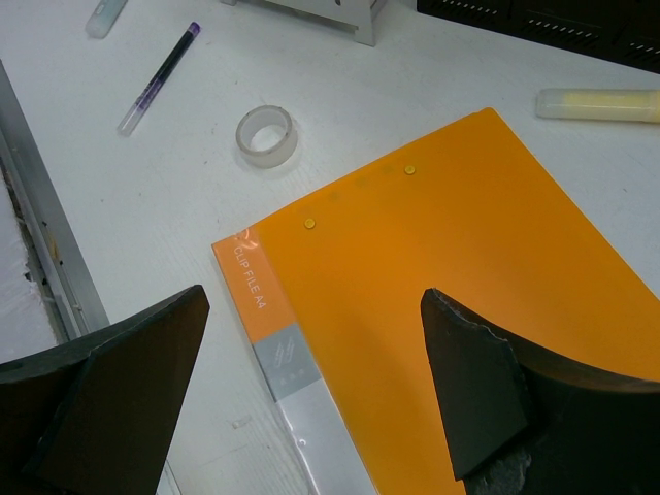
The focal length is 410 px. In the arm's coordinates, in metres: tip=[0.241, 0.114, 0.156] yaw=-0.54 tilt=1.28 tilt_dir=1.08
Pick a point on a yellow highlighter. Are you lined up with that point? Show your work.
Yellow highlighter: at (631, 105)
Spot straight below the gripper: (350, 352)
Gap right in the picture ≈ 0.208 m
Gap up in the picture ≈ 0.170 m
Picture right, in the arm's axes = (cos(yaw), sin(yaw)) = (cos(-0.54), sin(-0.54)) = (0.858, -0.514)
Picture up, in the arm's axes = (-sin(yaw), cos(yaw)) = (0.514, 0.858)
Move = gap right · picture right + gap up · picture up = 0.208 · (0.858, -0.514) + 0.170 · (0.514, 0.858) = (0.266, 0.039) m
New position = tip + move = (0.241, 0.114) + (0.266, 0.039) = (0.507, 0.153) m
Distance to move = √(0.266² + 0.039²) = 0.269 m
Lined up (within 0.02 m)? 0.269 ≥ 0.02, so no
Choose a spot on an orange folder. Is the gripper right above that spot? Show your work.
Orange folder: at (457, 213)
Spot straight below the gripper: (350, 352)
Gap right in the picture ≈ 0.079 m
Gap up in the picture ≈ 0.098 m
Picture right, in the arm's axes = (cos(yaw), sin(yaw)) = (cos(-0.54), sin(-0.54)) = (0.858, -0.514)
Picture up, in the arm's axes = (-sin(yaw), cos(yaw)) = (0.514, 0.858)
Move = gap right · picture right + gap up · picture up = 0.079 · (0.858, -0.514) + 0.098 · (0.514, 0.858) = (0.118, 0.043) m
New position = tip + move = (0.241, 0.114) + (0.118, 0.043) = (0.359, 0.157) m
Distance to move = √(0.118² + 0.043²) = 0.126 m
Lined up (within 0.02 m)? 0.126 ≥ 0.02, so no
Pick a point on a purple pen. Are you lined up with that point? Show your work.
Purple pen: at (142, 102)
Spot straight below the gripper: (350, 352)
Gap right in the picture ≈ -0.203 m
Gap up in the picture ≈ 0.243 m
Picture right, in the arm's axes = (cos(yaw), sin(yaw)) = (cos(-0.54), sin(-0.54)) = (0.858, -0.514)
Picture up, in the arm's axes = (-sin(yaw), cos(yaw)) = (0.514, 0.858)
Move = gap right · picture right + gap up · picture up = -0.203 · (0.858, -0.514) + 0.243 · (0.514, 0.858) = (-0.049, 0.313) m
New position = tip + move = (0.241, 0.114) + (-0.049, 0.313) = (0.192, 0.427) m
Distance to move = √((-0.049)² + 0.313²) = 0.317 m
Lined up (within 0.02 m)? 0.317 ≥ 0.02, so no
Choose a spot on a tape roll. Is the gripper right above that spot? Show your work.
Tape roll: at (266, 116)
Spot straight below the gripper: (350, 352)
Gap right in the picture ≈ -0.072 m
Gap up in the picture ≈ 0.203 m
Picture right, in the arm's axes = (cos(yaw), sin(yaw)) = (cos(-0.54), sin(-0.54)) = (0.858, -0.514)
Picture up, in the arm's axes = (-sin(yaw), cos(yaw)) = (0.514, 0.858)
Move = gap right · picture right + gap up · picture up = -0.072 · (0.858, -0.514) + 0.203 · (0.514, 0.858) = (0.043, 0.211) m
New position = tip + move = (0.241, 0.114) + (0.043, 0.211) = (0.284, 0.325) m
Distance to move = √(0.043² + 0.211²) = 0.215 m
Lined up (within 0.02 m)? 0.215 ≥ 0.02, so no
